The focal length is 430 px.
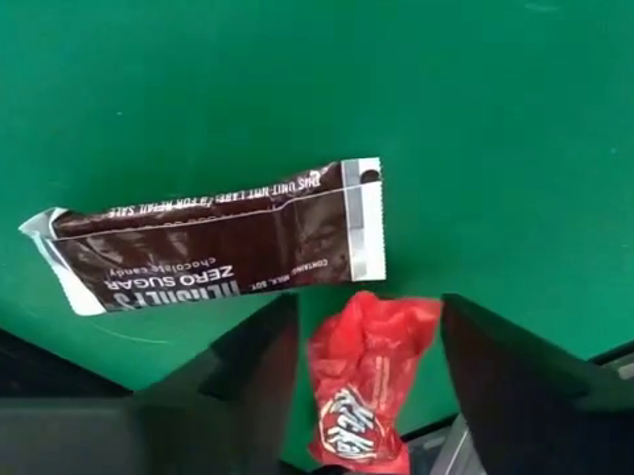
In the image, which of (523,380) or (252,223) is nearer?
(523,380)

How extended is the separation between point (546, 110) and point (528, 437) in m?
0.065

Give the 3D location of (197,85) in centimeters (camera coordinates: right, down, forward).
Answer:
(-2.4, -3.0, 8.6)

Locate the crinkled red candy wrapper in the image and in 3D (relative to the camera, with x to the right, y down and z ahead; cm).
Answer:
[366, 376], at (1.2, 3.4, 10.4)

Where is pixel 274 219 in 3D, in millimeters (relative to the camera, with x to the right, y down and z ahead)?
(-9, -4, 95)

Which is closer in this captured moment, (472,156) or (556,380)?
(556,380)

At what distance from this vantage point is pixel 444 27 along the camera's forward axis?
7.8 cm

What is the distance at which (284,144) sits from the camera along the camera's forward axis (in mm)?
94

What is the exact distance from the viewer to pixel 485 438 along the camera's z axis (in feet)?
0.266

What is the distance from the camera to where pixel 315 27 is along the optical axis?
7.9cm

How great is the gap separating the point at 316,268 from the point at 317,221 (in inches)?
0.48

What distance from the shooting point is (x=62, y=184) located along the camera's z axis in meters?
0.101

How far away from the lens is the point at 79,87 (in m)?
0.089

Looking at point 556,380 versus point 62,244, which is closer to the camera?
point 556,380

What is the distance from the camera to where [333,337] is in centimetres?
10.5

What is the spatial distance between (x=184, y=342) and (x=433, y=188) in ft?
0.290

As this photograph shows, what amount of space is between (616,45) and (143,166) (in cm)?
10.2

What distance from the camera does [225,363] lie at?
69 millimetres

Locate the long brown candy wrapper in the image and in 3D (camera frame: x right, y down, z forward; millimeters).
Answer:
(215, 238), at (-22, 0, 96)
